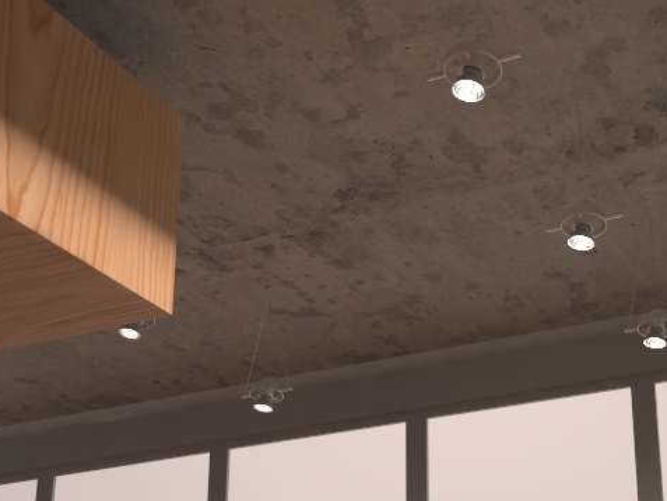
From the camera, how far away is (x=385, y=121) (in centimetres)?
383

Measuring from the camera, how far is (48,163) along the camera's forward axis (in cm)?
293

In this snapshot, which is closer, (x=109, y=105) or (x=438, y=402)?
(x=109, y=105)

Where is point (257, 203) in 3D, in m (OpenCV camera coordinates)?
(-0.25, -0.15, 4.32)

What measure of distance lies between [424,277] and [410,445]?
90 cm

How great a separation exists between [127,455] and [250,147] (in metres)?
2.54

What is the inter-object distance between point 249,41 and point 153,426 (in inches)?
115

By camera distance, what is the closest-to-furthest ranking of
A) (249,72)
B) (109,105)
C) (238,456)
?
(109,105) → (249,72) → (238,456)

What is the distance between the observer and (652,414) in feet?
15.9

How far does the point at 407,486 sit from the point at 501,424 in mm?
490

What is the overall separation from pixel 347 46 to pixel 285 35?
17 cm

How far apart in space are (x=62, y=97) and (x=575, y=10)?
1.33 m

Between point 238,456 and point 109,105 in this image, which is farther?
point 238,456

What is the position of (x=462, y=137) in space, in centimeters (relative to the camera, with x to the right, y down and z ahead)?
(40, -35, 390)

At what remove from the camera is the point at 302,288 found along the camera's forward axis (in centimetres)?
493

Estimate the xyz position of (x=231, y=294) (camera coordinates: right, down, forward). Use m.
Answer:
(-0.40, 0.18, 4.99)

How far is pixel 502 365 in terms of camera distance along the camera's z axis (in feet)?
17.1

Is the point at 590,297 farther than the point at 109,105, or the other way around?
the point at 590,297

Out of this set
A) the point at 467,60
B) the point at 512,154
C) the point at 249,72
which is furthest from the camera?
the point at 512,154

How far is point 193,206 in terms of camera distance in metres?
4.35

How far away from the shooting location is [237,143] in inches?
157

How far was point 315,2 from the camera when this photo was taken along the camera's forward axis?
3.35m

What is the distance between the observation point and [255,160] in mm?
4065
